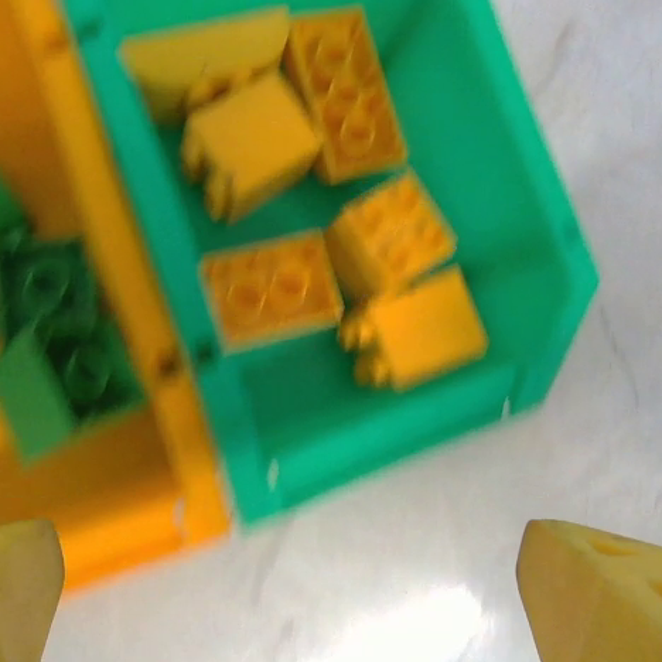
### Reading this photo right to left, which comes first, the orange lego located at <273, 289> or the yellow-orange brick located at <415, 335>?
the yellow-orange brick

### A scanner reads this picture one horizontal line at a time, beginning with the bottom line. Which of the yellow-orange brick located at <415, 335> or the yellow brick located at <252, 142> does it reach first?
the yellow-orange brick

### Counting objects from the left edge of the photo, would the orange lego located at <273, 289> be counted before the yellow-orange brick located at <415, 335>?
yes

